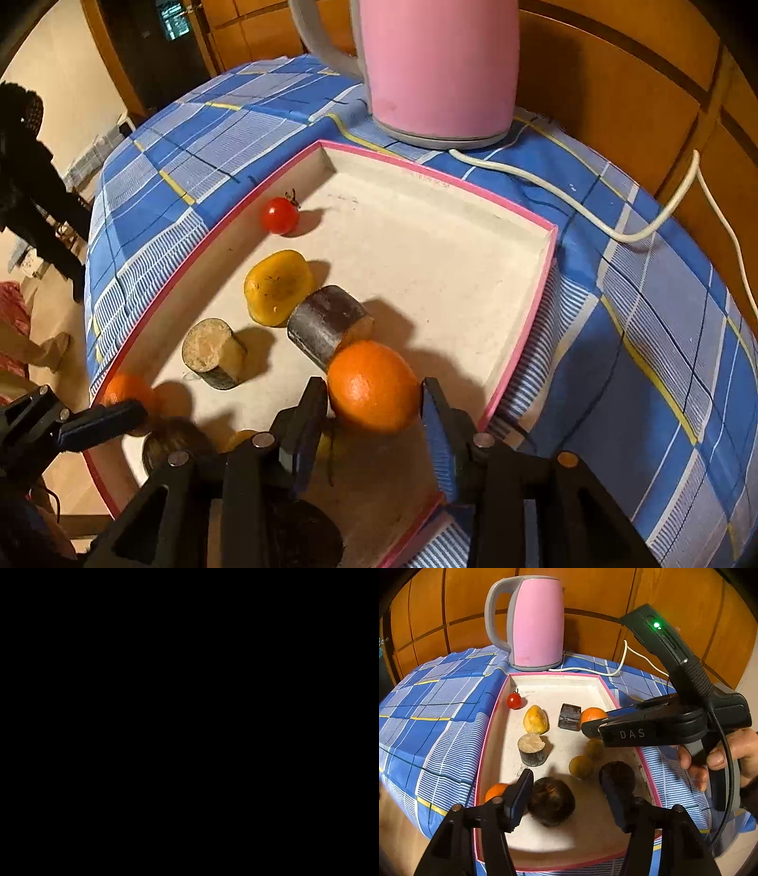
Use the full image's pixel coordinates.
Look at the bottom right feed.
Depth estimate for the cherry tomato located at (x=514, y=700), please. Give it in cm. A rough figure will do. 22 cm.
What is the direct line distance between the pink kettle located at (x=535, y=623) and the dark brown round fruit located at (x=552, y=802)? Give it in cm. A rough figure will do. 32 cm.
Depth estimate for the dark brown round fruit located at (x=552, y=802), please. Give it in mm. 111 mm.
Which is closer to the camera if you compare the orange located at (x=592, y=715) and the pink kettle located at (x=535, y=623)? The orange.
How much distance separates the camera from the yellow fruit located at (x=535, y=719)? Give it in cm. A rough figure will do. 19 cm.
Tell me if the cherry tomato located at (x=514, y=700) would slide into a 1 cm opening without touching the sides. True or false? False.
